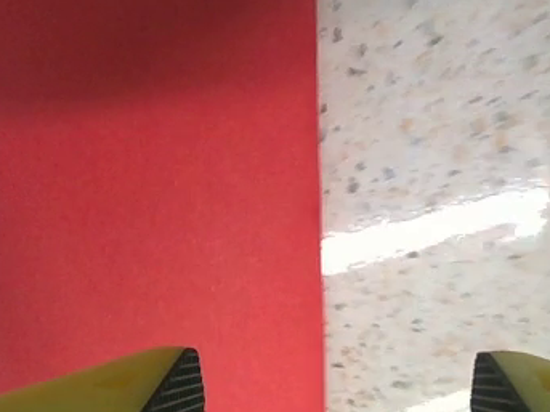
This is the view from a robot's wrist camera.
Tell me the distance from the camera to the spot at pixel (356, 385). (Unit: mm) 190 millimeters.
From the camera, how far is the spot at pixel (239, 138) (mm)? 154 millimeters.
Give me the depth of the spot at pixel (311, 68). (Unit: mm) 149 millimeters.
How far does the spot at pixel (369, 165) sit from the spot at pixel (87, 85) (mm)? 71 millimeters.
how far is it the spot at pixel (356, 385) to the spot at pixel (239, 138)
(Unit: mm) 85 millimeters.
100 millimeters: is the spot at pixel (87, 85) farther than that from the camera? Yes.
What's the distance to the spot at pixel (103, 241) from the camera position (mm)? 163 millimeters.
